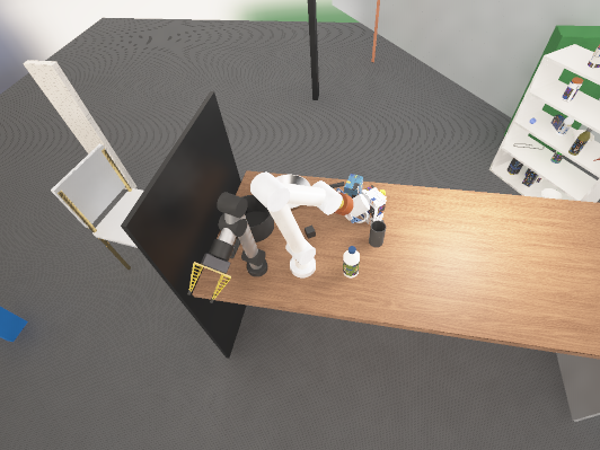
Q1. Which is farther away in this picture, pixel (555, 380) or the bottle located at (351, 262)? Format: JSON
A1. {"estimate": "pixel (555, 380)"}

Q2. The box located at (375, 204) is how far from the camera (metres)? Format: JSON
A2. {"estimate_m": 1.45}

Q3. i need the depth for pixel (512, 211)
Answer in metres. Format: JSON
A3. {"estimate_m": 1.56}

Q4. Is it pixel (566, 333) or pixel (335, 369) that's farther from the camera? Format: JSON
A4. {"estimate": "pixel (335, 369)"}

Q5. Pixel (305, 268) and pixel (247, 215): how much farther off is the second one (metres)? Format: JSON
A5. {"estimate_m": 0.25}

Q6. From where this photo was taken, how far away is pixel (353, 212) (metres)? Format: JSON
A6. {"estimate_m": 1.44}

